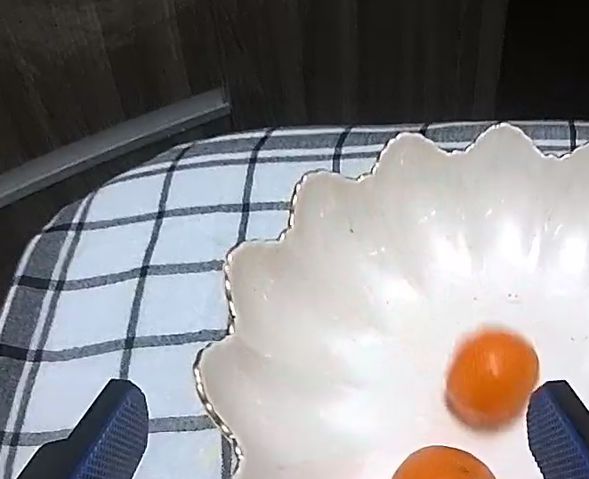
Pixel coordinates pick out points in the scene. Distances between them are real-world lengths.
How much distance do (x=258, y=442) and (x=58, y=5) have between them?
0.449 m

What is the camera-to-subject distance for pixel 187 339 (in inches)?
11.89

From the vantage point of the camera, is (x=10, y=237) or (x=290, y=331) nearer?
(x=290, y=331)

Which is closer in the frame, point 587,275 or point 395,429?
point 395,429

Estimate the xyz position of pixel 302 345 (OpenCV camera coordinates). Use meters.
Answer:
(0.004, 0.052, 0.269)

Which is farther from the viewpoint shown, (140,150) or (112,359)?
(140,150)

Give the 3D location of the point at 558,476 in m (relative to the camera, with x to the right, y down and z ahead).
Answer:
(0.050, 0.046, 0.090)

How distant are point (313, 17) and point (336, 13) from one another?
3.2cm

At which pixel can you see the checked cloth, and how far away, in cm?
(131,276), 34.0 cm

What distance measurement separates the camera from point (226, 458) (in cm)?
25.0

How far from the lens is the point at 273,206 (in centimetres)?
37.6

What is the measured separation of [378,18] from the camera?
25.37 inches

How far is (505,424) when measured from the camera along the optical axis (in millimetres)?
240

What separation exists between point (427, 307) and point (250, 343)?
110mm

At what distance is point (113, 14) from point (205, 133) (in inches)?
7.24

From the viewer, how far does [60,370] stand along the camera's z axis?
0.954 feet

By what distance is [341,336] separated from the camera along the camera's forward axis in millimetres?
282

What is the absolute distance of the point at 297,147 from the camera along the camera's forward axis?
42.4 centimetres
